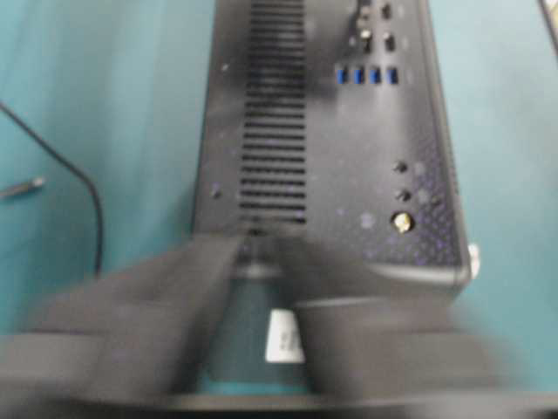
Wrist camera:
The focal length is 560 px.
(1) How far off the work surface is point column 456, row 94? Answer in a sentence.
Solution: Measured up from the work surface, point column 456, row 94 is at 0.0 inches.
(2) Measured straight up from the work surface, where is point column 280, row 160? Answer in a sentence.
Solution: Relative to the work surface, the height of point column 280, row 160 is 7.8 inches.
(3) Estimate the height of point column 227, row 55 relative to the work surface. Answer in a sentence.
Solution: Measured up from the work surface, point column 227, row 55 is at 8.0 inches.
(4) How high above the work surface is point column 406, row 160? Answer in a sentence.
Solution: Measured up from the work surface, point column 406, row 160 is at 7.9 inches.
